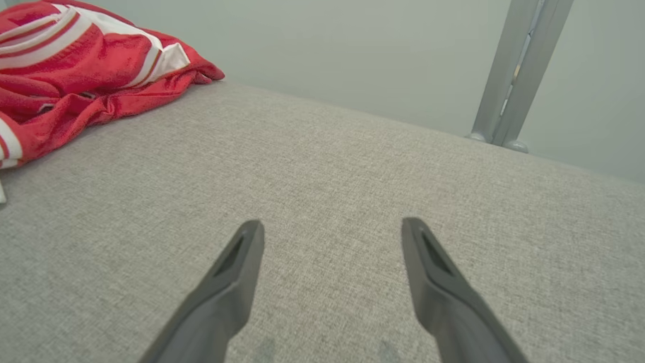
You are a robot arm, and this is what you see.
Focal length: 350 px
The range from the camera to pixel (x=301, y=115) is 13 inches.
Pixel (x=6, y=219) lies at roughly 8 inches from the camera.
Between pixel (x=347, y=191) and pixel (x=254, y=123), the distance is 5 inches.
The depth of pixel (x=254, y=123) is 12 inches.
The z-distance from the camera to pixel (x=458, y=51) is 22 inches.
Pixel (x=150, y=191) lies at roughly 8 inches from the camera.
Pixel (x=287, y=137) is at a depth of 11 inches.
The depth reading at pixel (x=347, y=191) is 9 inches.
